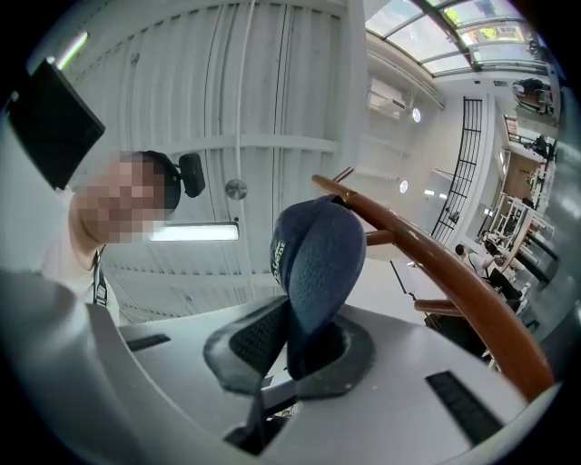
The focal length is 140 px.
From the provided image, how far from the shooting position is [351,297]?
1.563 meters

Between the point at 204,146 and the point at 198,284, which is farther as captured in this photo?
the point at 198,284

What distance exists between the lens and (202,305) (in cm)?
251.5

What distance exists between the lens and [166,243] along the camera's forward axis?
1.661m

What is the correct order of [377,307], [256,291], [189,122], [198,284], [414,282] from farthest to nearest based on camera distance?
[256,291], [198,284], [377,307], [414,282], [189,122]

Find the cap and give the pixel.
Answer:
(317, 259)

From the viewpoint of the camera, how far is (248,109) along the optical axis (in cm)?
109.3

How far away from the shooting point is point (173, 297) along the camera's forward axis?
2269 mm

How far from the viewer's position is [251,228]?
178.6 centimetres

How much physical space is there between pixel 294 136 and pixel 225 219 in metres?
1.261

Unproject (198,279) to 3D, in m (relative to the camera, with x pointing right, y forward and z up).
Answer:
(-1.612, 2.029, -0.890)

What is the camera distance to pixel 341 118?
1.132 meters

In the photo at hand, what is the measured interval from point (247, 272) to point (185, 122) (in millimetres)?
2259

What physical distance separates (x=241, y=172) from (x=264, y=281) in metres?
1.649

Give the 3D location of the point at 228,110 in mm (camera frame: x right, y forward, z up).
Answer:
(-636, 1056, 1186)

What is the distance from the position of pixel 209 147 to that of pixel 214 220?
882 millimetres

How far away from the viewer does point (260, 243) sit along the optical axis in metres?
1.940

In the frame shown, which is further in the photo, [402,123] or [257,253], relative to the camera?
[402,123]
